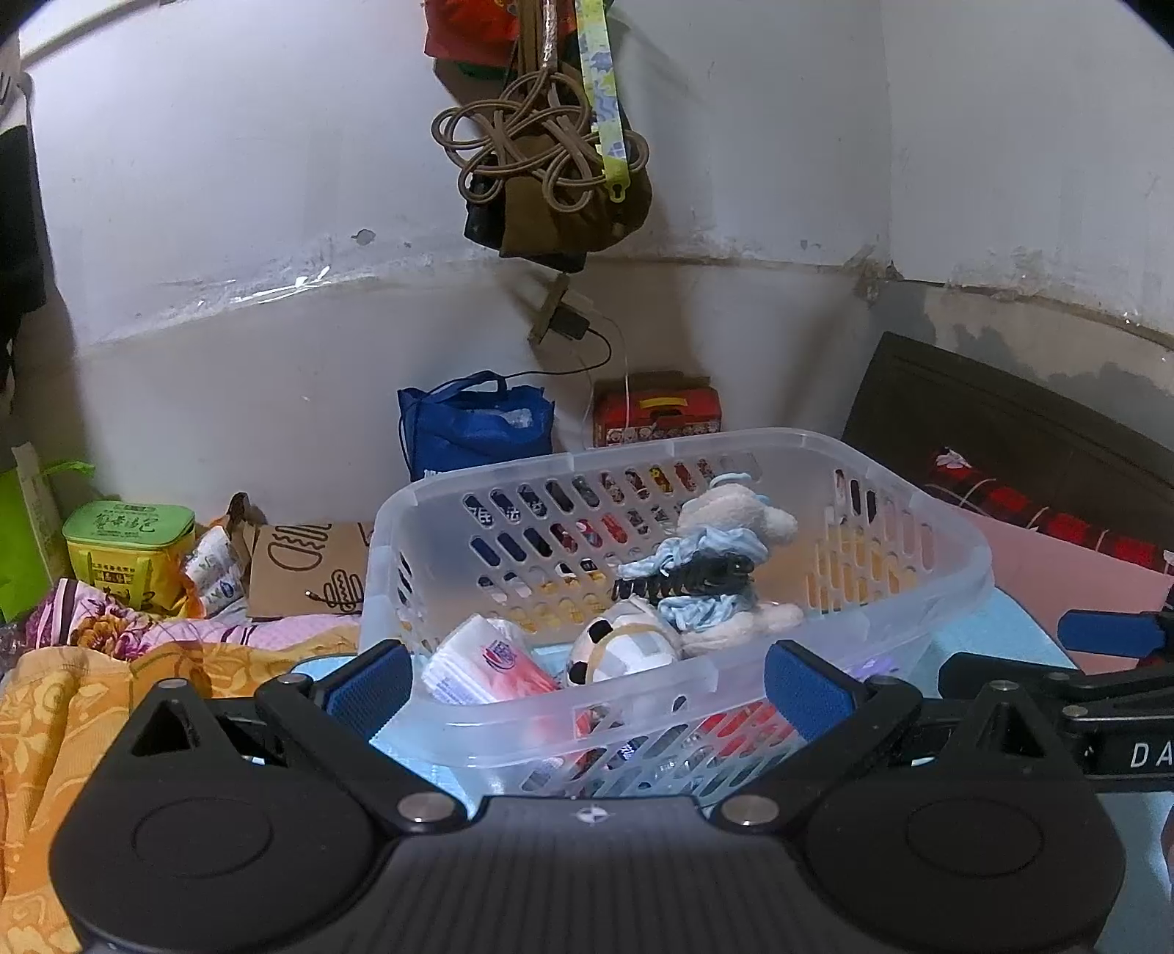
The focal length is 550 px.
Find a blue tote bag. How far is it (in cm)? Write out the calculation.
Pixel: (450, 425)
Edges: (401, 435), (553, 405)
Apparent size = sqrt((553 - 401)^2 + (435 - 405)^2) = 155 px
Actual size ≈ 27.1 cm
Depth = focal length * actual size / apparent size = 550 * 27.1 / 155 = 96.2 cm
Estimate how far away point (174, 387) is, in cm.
77.4
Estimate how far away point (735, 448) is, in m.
0.35
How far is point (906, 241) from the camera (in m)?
1.07
